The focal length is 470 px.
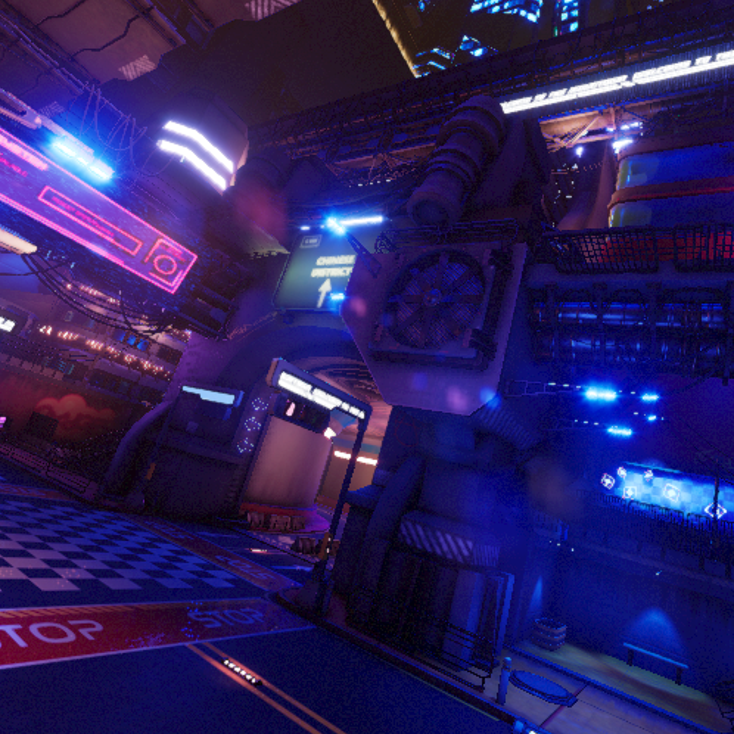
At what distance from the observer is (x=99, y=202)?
928 inches

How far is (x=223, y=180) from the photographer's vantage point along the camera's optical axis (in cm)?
5716

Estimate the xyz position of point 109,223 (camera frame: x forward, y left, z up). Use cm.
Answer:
(2420, 1272, 721)

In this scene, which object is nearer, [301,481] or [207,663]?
[207,663]

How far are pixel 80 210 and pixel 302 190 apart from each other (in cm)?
1644

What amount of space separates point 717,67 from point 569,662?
4247cm

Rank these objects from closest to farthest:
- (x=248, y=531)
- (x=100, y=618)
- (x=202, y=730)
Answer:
(x=202, y=730) < (x=100, y=618) < (x=248, y=531)

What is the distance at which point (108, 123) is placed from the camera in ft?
67.0

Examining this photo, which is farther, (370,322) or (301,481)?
(301,481)

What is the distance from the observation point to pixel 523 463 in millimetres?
23018

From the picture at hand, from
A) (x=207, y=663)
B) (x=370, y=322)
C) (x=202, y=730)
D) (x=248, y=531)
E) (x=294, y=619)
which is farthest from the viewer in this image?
(x=248, y=531)

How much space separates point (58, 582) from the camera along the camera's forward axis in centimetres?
1360

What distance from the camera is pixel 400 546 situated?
1704cm

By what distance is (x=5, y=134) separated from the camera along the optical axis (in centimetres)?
2039

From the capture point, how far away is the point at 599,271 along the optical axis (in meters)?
14.1

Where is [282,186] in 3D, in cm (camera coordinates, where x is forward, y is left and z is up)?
(3461, 613, 1331)

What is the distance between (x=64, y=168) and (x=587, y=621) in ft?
105

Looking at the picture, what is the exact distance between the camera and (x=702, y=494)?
26.4 metres

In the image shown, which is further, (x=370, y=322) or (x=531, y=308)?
(x=370, y=322)

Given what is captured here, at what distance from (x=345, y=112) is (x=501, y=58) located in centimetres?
2052

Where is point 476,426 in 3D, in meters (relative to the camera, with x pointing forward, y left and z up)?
(16.09, -3.81, -2.03)

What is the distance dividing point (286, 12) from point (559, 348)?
269 feet

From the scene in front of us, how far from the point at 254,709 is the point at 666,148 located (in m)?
44.4
